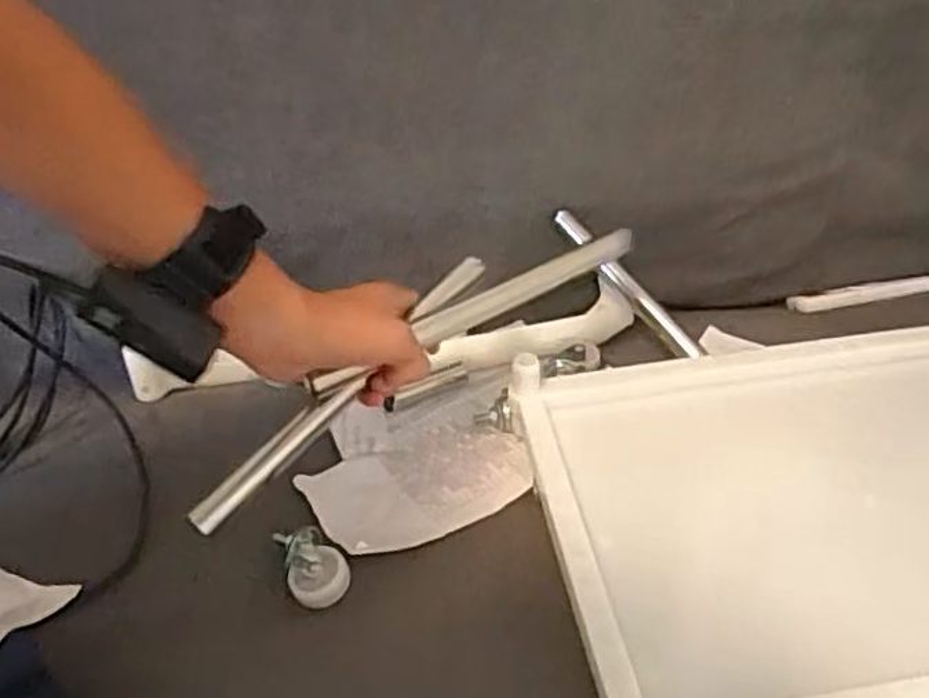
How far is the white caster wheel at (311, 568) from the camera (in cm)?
57.3
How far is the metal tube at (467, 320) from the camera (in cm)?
57.2
